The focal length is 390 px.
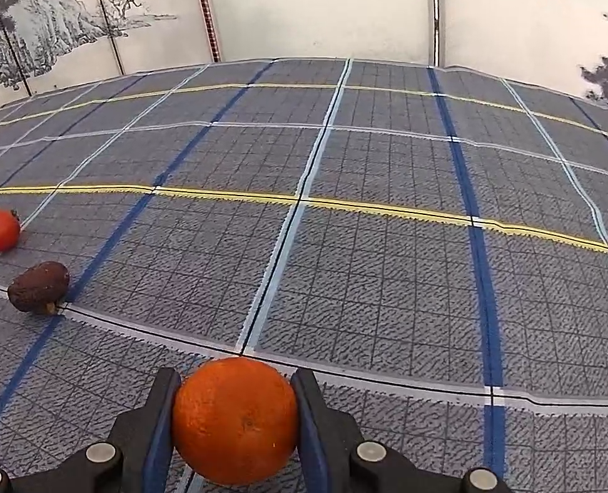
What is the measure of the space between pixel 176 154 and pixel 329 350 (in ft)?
0.698

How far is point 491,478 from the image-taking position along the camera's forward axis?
0.067m

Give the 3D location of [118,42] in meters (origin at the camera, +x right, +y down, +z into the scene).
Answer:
(-0.543, -0.662, 0.986)

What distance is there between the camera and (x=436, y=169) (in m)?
0.255

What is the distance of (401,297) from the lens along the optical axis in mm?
172

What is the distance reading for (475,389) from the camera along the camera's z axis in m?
0.135

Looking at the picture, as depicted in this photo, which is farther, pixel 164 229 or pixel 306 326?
pixel 164 229

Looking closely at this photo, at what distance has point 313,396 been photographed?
100 mm

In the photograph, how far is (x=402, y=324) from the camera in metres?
0.161

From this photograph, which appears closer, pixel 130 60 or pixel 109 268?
pixel 109 268

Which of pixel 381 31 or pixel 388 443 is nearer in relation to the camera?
pixel 388 443

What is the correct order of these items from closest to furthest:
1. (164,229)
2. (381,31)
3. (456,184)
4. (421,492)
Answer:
(421,492)
(164,229)
(456,184)
(381,31)

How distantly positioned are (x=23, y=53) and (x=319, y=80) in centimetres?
135.2

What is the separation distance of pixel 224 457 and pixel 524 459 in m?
0.110

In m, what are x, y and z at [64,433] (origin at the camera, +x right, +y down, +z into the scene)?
(-0.096, 0.077, 0.122)

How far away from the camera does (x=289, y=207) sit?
0.746 feet

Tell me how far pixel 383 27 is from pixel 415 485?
2.715 ft

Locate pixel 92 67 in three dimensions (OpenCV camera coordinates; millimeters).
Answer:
(-688, -640, 1078)

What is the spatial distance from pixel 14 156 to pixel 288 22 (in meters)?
0.621

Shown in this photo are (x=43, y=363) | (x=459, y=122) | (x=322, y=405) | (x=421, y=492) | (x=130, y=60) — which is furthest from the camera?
(x=130, y=60)

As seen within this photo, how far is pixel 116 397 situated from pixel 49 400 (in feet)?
0.114

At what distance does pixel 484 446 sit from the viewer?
0.383ft

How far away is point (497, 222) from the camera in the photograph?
8.30 inches
